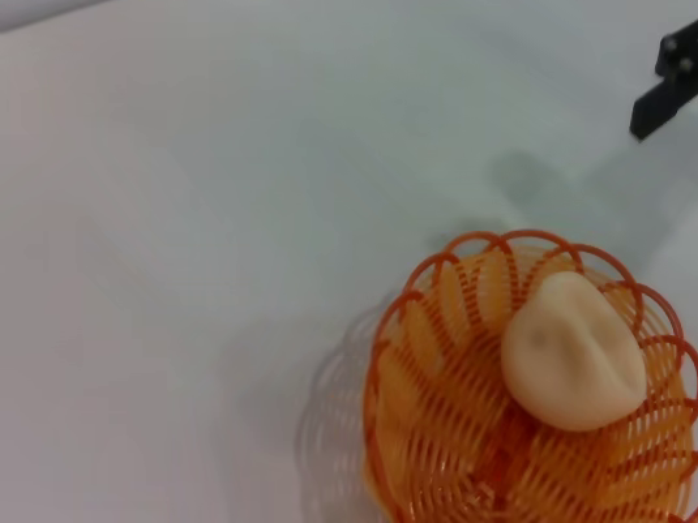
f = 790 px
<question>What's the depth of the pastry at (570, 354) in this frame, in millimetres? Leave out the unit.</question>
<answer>322</answer>
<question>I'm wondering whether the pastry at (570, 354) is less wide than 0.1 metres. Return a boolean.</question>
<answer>True</answer>
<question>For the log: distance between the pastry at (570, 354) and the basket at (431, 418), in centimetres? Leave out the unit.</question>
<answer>6.2</answer>
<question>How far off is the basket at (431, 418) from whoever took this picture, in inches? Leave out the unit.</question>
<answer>12.8</answer>
